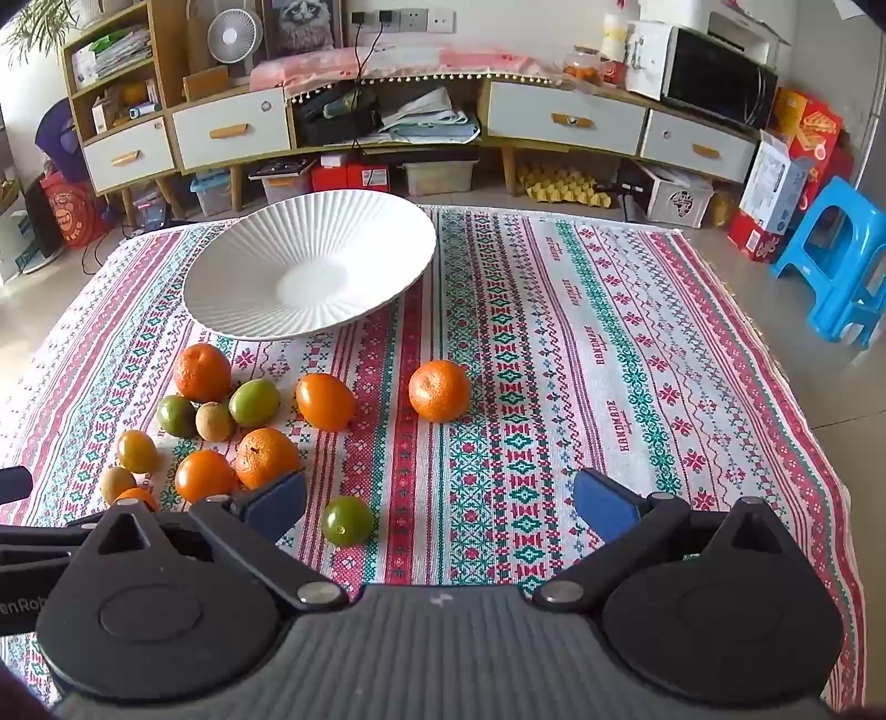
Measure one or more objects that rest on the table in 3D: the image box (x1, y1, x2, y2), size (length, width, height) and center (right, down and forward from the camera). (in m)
green fruit: [321, 496, 374, 547], [0.025, 0.024, 0.021], [-0.048, 0.084, 0.195] m
orange fruit: [116, 430, 158, 474], [0.028, 0.023, 0.025], [-0.196, 0.060, 0.210] m
green fruit: [156, 395, 197, 438], [0.030, 0.022, 0.024], [-0.175, 0.039, 0.231] m
small brown fruit: [196, 402, 236, 442], [0.021, 0.020, 0.023], [-0.141, 0.041, 0.230] m
orange fruit: [295, 373, 356, 432], [0.035, 0.027, 0.031], [-0.069, 0.029, 0.238] m
orange fruit: [409, 360, 471, 423], [0.035, 0.029, 0.029], [-0.002, 0.022, 0.247] m

